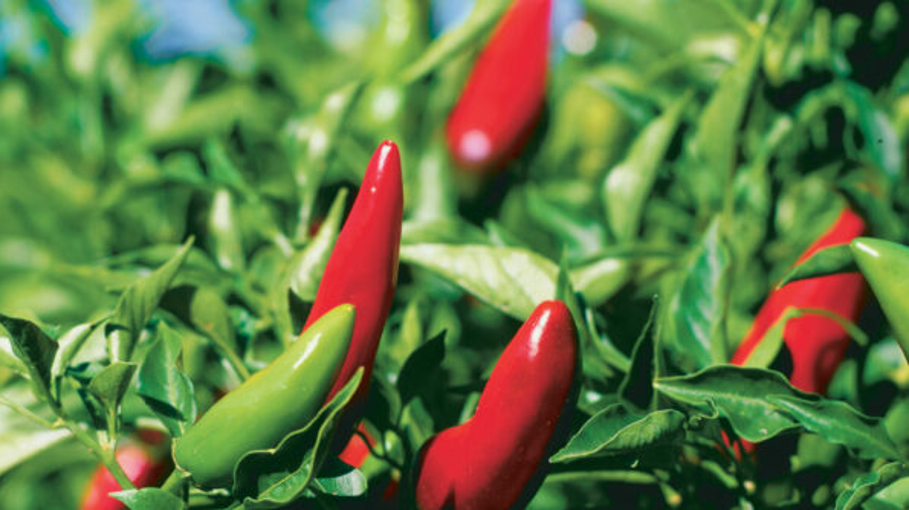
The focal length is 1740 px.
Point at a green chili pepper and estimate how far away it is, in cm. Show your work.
Position in the image: (268, 402)
Edge pixels: (188, 474), (355, 318)
Apparent size = sqrt((355 - 188)**2 + (474 - 318)**2) = 229 px
Real size ~ 5.6 cm
Distance = focal length * real size / apparent size = 1740 * 5.6 / 229 = 42.6 cm
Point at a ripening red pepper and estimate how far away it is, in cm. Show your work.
Position in the image: (365, 264)
Edge pixels: (344, 429), (387, 142)
Apparent size = sqrt((387 - 344)**2 + (429 - 142)**2) = 290 px
Real size ~ 7.4 cm
Distance = focal length * real size / apparent size = 1740 * 7.4 / 290 = 44.4 cm
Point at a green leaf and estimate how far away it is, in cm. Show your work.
Position in the image: (775, 408)
Edge pixels: (662, 377), (897, 451)
Apparent size = sqrt((897 - 662)**2 + (451 - 377)**2) = 246 px
Real size ~ 6.2 cm
Distance = focal length * real size / apparent size = 1740 * 6.2 / 246 = 43.9 cm
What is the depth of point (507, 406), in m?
0.438
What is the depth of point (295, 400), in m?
0.424
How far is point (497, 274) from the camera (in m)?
0.491
